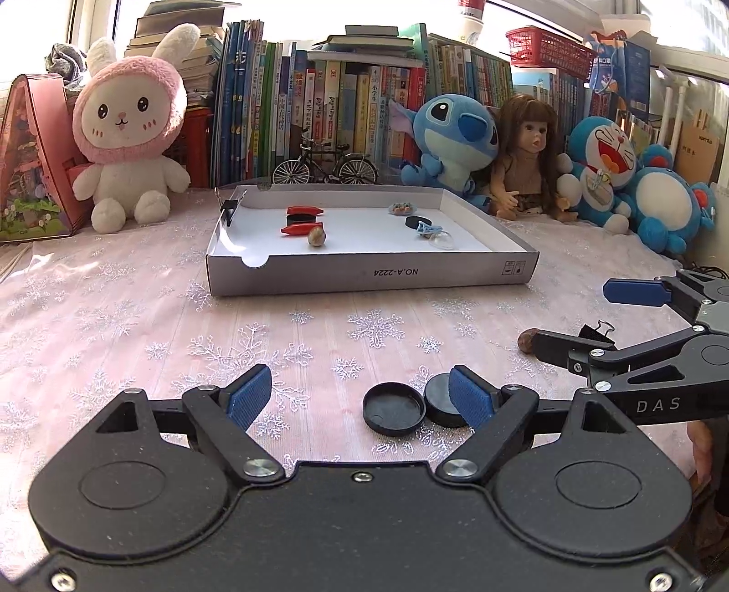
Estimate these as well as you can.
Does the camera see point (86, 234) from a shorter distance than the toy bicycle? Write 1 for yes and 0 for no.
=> 1
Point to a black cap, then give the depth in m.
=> (394, 409), 0.18 metres
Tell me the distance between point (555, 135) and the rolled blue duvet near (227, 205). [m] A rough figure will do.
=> Rolled blue duvet not visible.
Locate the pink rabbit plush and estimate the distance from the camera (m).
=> (130, 132), 0.32 metres
